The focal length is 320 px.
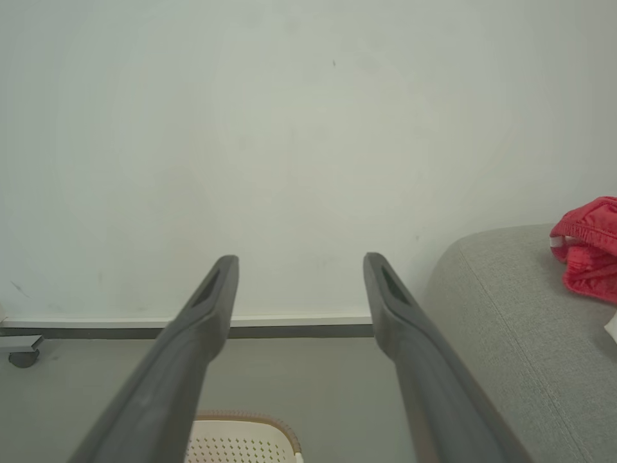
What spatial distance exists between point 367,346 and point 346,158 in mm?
438

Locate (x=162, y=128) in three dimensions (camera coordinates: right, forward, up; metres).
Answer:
(-0.271, 0.583, 0.191)

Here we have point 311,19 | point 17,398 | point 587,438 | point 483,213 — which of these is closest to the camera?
point 587,438

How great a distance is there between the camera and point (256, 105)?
552mm

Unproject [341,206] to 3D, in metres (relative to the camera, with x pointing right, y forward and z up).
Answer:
(0.065, 0.619, 0.048)

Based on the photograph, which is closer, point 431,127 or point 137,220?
point 431,127

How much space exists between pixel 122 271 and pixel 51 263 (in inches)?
7.05

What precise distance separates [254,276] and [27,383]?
0.604 metres

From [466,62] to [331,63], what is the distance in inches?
8.50

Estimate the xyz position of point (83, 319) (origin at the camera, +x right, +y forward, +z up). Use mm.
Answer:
(-584, 811, -229)

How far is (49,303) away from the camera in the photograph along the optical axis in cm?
79.6

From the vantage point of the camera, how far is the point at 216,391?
0.675 m

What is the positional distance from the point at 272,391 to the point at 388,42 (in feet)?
2.251

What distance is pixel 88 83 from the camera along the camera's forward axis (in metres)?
0.559

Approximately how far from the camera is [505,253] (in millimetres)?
423

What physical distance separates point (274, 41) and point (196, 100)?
0.169 meters

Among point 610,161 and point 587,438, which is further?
point 610,161

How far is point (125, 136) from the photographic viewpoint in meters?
0.595

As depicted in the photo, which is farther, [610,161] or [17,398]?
[17,398]

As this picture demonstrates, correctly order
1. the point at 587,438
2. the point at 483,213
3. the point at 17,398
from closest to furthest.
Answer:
the point at 587,438
the point at 483,213
the point at 17,398

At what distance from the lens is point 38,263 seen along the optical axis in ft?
2.440

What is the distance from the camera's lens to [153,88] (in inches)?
21.79

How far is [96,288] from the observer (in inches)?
30.00
